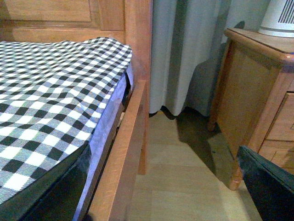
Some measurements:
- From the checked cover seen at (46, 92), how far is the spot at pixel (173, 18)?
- ~739 mm
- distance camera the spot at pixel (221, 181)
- ~699 mm
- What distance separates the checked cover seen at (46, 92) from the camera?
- ~230 mm
